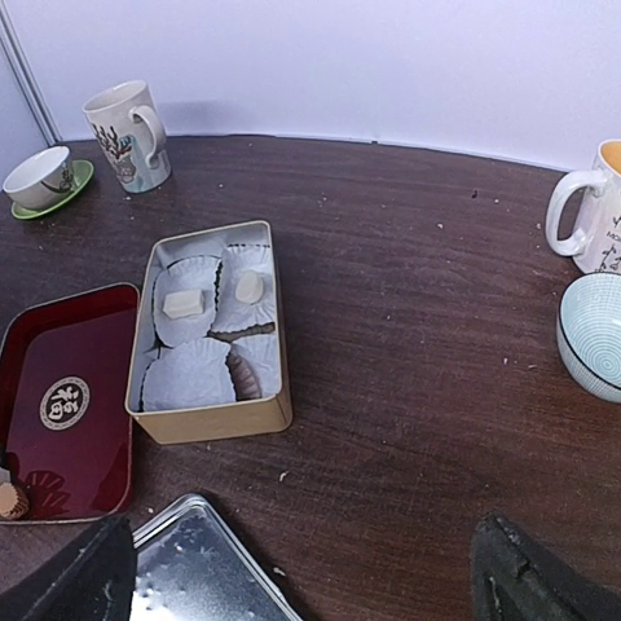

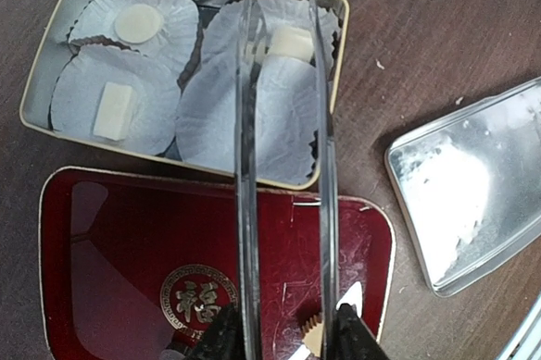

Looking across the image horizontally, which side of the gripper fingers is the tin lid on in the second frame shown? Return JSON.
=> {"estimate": "right"}
